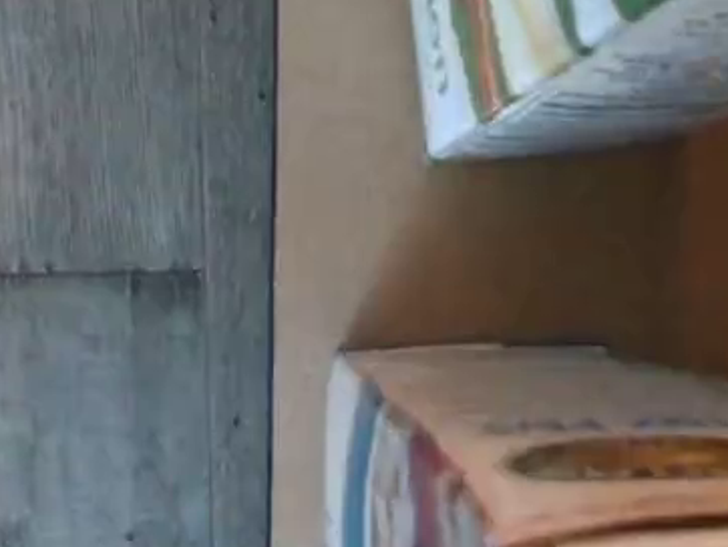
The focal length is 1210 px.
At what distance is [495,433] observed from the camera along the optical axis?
0.450 feet

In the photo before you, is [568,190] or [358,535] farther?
[568,190]

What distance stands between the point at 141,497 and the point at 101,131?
112mm

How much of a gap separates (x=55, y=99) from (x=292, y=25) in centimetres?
10.9

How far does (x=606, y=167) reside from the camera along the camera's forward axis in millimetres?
297

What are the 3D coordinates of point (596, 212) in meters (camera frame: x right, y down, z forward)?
(0.057, -0.015, 0.296)

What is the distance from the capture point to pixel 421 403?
6.82 inches

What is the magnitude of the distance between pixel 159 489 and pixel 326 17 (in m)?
0.159

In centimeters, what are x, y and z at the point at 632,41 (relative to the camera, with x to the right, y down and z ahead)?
(3.0, -2.6, 13.3)

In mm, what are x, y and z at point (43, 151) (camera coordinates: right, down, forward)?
(-97, -37, 371)

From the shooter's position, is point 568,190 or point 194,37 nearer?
point 568,190

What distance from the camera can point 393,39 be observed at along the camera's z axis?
294 mm

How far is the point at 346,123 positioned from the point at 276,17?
1.26 inches

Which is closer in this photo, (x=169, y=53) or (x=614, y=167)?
(x=614, y=167)

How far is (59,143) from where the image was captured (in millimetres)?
371

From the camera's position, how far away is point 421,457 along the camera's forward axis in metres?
0.139

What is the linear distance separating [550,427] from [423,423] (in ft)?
0.062

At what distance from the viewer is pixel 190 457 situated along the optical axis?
0.372m

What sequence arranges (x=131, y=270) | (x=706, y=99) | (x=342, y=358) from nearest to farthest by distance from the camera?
(x=706, y=99) → (x=342, y=358) → (x=131, y=270)

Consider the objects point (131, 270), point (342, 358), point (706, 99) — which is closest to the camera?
point (706, 99)

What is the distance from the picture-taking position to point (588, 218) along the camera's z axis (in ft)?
0.972

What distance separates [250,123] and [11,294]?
0.292ft

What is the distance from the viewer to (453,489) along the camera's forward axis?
0.116 m
